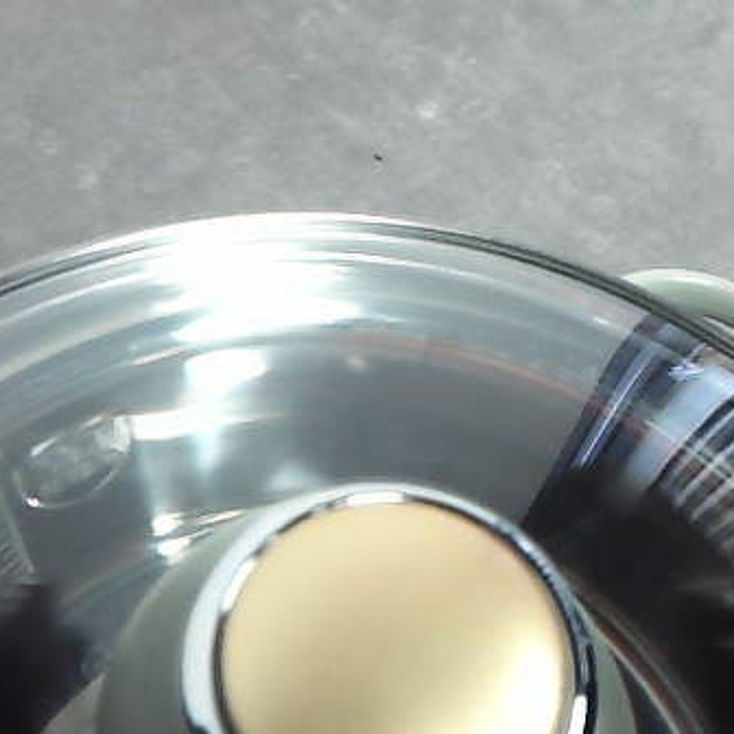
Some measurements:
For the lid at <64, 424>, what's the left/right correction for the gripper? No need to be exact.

Approximately 6 centimeters to the left.

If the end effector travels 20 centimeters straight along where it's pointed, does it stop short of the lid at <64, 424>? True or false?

False.

